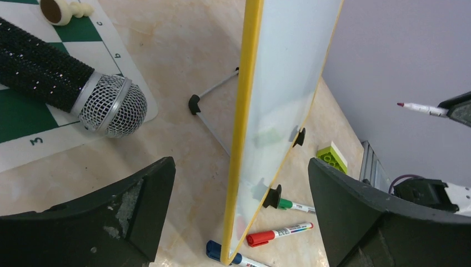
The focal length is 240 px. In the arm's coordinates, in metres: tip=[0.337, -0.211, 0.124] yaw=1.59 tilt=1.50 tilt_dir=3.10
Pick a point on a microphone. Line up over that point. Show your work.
Microphone: pixel (95, 95)
Spot straight below the gripper: (239, 164)
Gap right in the picture ≈ -0.083 m
Gap up in the picture ≈ 0.051 m
Picture right, in the arm's axes = (cos(yaw), sin(yaw)) = (cos(1.59), sin(1.59)) = (-0.019, 1.000)
Picture up, in the arm's axes = (-sin(yaw), cos(yaw)) = (-1.000, -0.019)
Move = gap right · picture right + gap up · picture up = -0.083 · (-0.019, 1.000) + 0.051 · (-1.000, -0.019) = (-0.049, -0.084) m
Target = tip + move = (0.337, -0.211) + (-0.049, -0.084) = (0.288, -0.295) m
Distance to move = √((-0.049)² + (-0.084)²) = 0.097 m
Already lined up (within 0.02 m)? 0.097 ≥ 0.02, so no
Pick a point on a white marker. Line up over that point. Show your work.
White marker: pixel (432, 110)
Spot straight below the gripper: (239, 164)
Gap right in the picture ≈ 0.213 m
Gap up in the picture ≈ 0.106 m
Picture right, in the arm's axes = (cos(yaw), sin(yaw)) = (cos(1.59), sin(1.59)) = (-0.019, 1.000)
Picture up, in the arm's axes = (-sin(yaw), cos(yaw)) = (-1.000, -0.019)
Move = gap right · picture right + gap up · picture up = 0.213 · (-0.019, 1.000) + 0.106 · (-1.000, -0.019) = (-0.110, 0.211) m
Target = tip + move = (0.337, -0.211) + (-0.110, 0.211) = (0.227, 0.000) m
Distance to move = √((-0.110)² + 0.211²) = 0.238 m
Already lined up (within 0.02 m)? 0.238 ≥ 0.02, so no
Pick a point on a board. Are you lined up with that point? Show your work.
Board: pixel (41, 130)
Spot straight below the gripper: (239, 164)
Gap right in the picture ≈ -0.102 m
Gap up in the picture ≈ 0.032 m
Picture right, in the arm's axes = (cos(yaw), sin(yaw)) = (cos(1.59), sin(1.59)) = (-0.019, 1.000)
Picture up, in the arm's axes = (-sin(yaw), cos(yaw)) = (-1.000, -0.019)
Move = gap right · picture right + gap up · picture up = -0.102 · (-0.019, 1.000) + 0.032 · (-1.000, -0.019) = (-0.030, -0.103) m
Target = tip + move = (0.337, -0.211) + (-0.030, -0.103) = (0.307, -0.314) m
Distance to move = √((-0.030)² + (-0.103)²) = 0.107 m
Lined up (within 0.02 m)? 0.107 ≥ 0.02, so no
